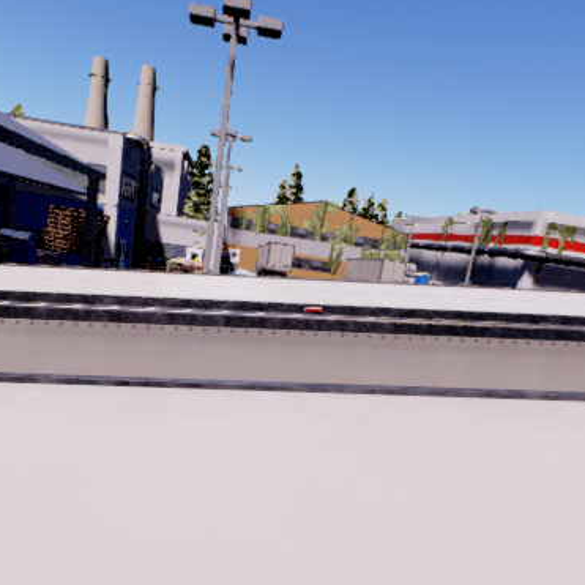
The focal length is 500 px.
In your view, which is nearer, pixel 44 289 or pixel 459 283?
pixel 44 289

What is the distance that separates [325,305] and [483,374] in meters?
1.60

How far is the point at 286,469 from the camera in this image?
131cm

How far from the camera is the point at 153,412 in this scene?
1654 millimetres

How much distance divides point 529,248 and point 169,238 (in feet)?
119

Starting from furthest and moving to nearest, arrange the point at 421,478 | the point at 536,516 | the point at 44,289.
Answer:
the point at 44,289, the point at 421,478, the point at 536,516

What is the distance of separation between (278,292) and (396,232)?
2625 inches

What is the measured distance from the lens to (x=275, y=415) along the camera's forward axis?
1.72 meters

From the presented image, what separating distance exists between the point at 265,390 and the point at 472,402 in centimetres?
82

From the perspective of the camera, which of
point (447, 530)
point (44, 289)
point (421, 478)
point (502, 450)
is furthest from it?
point (44, 289)

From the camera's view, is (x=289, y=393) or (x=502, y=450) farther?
(x=289, y=393)

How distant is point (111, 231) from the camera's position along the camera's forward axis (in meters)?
37.6

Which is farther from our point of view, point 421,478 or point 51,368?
point 51,368

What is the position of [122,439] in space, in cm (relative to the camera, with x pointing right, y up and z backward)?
(-51, -44, -142)

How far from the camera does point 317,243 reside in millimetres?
68758

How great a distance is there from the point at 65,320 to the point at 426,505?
12.1ft

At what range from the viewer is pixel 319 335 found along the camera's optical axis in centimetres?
442

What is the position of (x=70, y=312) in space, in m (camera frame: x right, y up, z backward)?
(-1.87, -0.18, -4.10)

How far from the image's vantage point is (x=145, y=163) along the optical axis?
43.9 metres

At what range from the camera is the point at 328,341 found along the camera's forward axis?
175 inches

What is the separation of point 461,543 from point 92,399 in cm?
129

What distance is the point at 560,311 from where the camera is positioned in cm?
520

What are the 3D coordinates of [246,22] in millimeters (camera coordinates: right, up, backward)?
(-1267, 6963, -14088)
